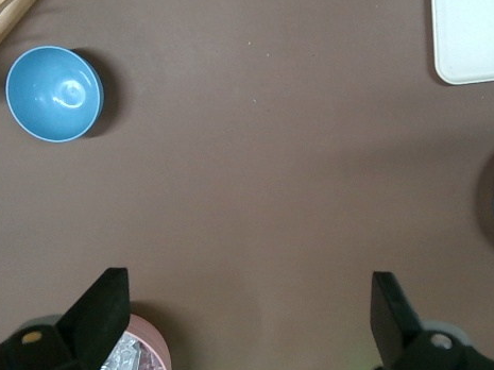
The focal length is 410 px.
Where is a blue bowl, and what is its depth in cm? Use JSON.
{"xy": [53, 86], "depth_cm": 60.9}
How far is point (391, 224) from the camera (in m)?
0.65
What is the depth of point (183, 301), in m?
0.68
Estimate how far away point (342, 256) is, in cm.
66.4
